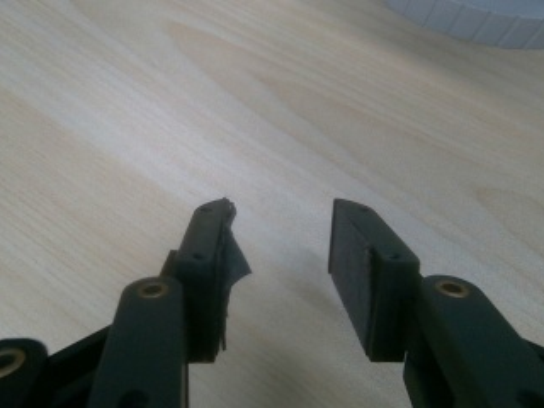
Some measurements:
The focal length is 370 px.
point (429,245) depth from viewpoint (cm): 13.6
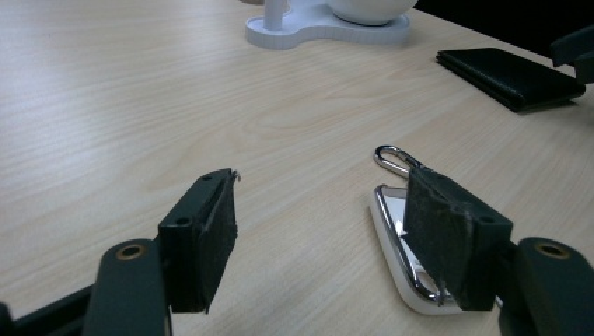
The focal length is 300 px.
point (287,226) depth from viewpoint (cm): 15.7
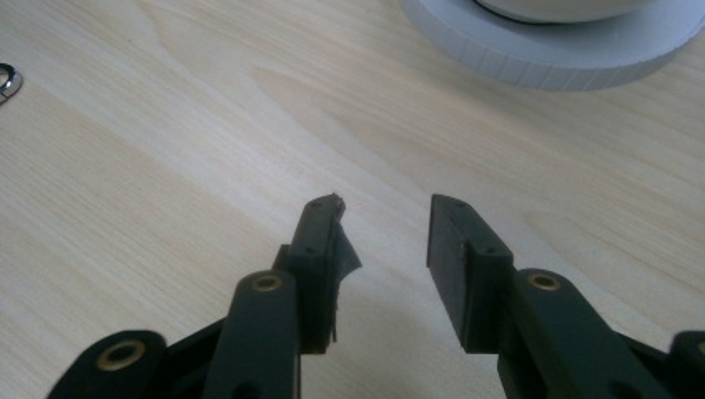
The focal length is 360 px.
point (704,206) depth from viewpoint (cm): 15.3
